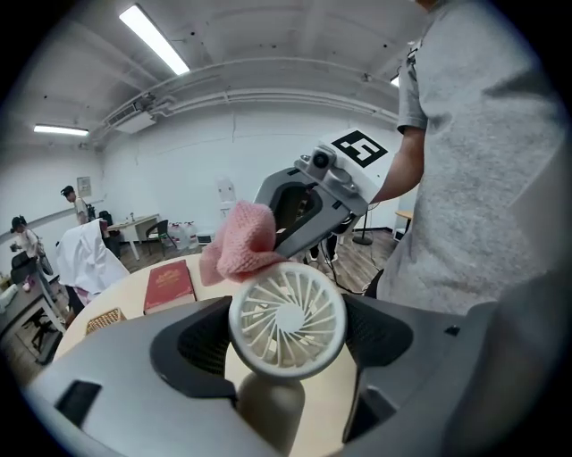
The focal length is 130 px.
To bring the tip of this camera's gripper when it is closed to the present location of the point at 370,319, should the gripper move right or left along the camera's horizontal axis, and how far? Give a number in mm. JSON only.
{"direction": "right", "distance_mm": 34}

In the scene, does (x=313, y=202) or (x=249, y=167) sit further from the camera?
(x=249, y=167)

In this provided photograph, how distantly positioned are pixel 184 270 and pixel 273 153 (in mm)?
2634

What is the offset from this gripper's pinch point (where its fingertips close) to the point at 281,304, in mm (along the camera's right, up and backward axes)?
(-10, 8, 33)

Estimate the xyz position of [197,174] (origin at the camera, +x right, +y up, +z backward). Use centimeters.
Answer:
(-179.9, 118.5, -239.4)

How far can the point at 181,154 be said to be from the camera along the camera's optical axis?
87.40 inches

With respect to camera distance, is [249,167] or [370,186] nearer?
[370,186]

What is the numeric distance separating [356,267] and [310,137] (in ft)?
8.524

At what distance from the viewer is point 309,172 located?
148 millimetres

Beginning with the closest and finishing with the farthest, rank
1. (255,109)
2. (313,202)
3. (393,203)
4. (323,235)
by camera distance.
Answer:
(323,235) → (313,202) → (255,109) → (393,203)

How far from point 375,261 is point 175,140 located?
4513 mm

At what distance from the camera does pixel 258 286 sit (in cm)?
8.1

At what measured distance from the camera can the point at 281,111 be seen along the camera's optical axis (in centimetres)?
220.4

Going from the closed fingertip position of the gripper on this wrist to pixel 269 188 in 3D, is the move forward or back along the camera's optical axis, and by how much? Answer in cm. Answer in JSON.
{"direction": "forward", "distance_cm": 2.5}

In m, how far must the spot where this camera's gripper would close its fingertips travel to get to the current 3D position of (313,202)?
0.094

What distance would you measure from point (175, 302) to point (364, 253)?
8.191 ft

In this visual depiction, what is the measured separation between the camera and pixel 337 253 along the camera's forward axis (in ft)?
7.207

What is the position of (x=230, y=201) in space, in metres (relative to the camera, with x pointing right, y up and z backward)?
(-1.088, 0.603, -2.536)

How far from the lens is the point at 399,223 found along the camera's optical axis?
2859 mm

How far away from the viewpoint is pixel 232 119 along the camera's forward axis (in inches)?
84.96

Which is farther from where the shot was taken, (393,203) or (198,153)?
(393,203)

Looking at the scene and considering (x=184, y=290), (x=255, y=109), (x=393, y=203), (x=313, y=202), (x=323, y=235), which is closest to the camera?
(x=323, y=235)

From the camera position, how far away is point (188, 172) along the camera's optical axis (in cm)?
235.3

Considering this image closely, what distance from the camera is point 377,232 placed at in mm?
3017

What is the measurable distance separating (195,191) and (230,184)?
32.18 inches

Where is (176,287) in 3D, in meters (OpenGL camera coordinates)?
(-0.367, -0.191, -0.366)

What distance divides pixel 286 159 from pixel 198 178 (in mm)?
1848
